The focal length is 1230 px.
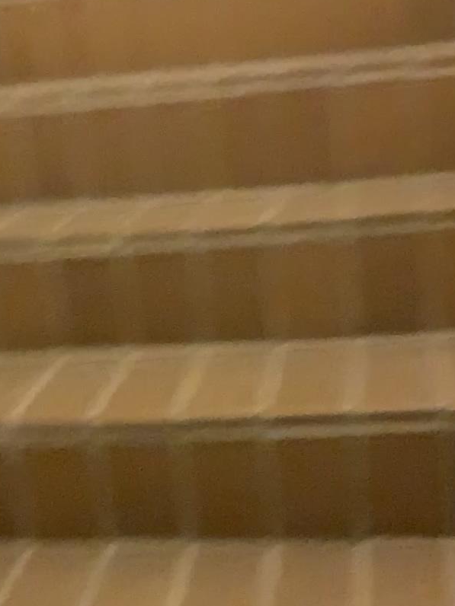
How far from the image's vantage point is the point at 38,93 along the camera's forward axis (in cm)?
203

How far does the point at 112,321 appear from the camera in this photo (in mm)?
1764

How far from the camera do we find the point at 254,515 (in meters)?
1.52

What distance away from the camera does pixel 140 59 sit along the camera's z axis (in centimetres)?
221

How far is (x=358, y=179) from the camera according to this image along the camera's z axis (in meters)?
1.93

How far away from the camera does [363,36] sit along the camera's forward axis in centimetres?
210

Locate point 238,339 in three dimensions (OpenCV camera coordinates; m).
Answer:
(0.01, 0.05, 1.75)

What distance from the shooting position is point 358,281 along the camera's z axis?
172 centimetres

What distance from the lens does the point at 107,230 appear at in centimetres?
177

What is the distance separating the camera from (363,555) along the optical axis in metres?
1.46
